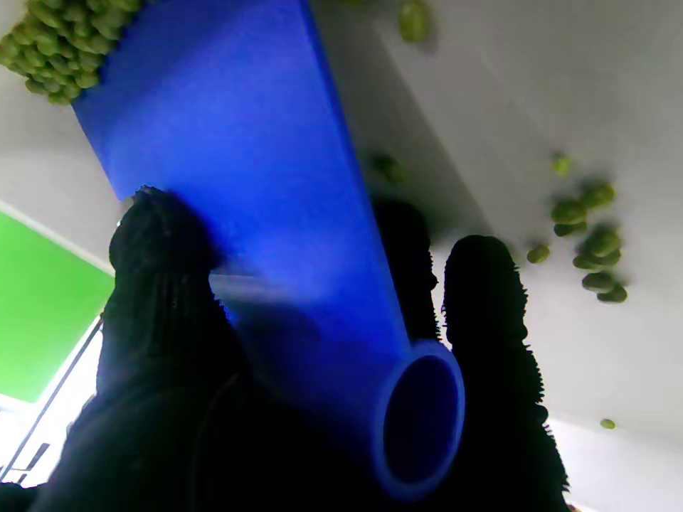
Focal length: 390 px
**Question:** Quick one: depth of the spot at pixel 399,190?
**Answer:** 11.2 cm

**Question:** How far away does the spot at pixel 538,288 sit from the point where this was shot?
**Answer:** 12.4 cm

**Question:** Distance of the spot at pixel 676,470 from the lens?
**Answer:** 19.3 cm

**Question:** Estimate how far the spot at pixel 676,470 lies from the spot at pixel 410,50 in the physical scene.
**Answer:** 24.3 cm

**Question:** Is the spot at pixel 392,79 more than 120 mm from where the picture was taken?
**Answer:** No

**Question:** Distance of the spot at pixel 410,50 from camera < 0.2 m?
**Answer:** Yes

